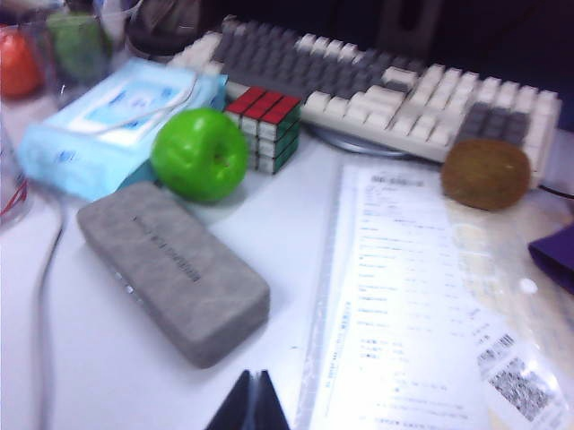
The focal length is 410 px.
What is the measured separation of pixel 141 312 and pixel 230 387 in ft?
0.278

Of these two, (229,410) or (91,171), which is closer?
(229,410)

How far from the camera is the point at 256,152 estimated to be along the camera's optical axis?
0.398m

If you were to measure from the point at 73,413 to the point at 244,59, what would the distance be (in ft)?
1.350

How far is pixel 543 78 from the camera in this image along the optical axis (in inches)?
18.52

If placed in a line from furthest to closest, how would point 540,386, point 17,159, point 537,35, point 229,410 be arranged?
point 537,35
point 17,159
point 540,386
point 229,410

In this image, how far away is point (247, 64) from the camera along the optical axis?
495mm

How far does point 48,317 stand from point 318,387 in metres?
0.186

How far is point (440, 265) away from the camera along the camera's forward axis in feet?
1.032

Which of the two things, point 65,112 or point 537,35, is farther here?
point 537,35

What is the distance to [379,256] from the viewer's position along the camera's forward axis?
0.320m

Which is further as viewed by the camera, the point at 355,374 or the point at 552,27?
the point at 552,27

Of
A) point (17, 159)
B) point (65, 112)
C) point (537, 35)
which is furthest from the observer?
point (537, 35)

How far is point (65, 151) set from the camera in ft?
1.154

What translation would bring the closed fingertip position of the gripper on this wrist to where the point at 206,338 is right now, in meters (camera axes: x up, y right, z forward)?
(-0.035, -0.041, 0.143)

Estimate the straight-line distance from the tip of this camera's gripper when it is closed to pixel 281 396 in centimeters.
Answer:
16.4

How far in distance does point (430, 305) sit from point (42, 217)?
1.044ft

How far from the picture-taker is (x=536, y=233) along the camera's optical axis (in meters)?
0.349

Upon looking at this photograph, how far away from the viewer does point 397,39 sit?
49.2 centimetres

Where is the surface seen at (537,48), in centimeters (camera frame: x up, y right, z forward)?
(18.4, 27.3, 45.5)

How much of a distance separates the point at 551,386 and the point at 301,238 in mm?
195

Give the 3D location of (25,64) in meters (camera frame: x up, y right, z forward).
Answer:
(0.170, -0.305, 0.467)

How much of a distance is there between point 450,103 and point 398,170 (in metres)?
0.101

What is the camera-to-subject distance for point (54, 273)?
30.3 centimetres

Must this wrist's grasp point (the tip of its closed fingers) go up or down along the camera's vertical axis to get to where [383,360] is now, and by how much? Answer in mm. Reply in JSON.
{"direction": "down", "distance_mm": 54}

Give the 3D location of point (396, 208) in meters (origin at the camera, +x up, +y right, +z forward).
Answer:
(0.005, 0.094, 0.365)

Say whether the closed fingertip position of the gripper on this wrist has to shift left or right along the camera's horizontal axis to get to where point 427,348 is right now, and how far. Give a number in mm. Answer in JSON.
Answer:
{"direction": "right", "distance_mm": 95}
